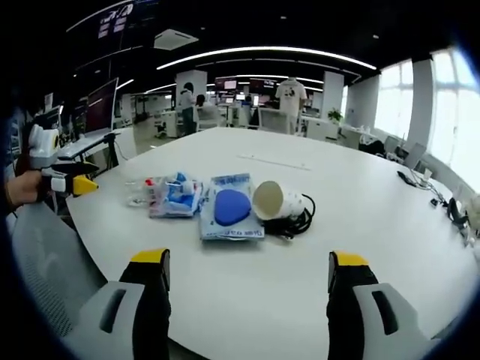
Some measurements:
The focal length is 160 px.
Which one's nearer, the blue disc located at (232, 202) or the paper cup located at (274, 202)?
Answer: The paper cup.
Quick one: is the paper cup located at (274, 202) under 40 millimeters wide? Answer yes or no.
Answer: No.
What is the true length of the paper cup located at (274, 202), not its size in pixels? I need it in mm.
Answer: 92 millimeters.
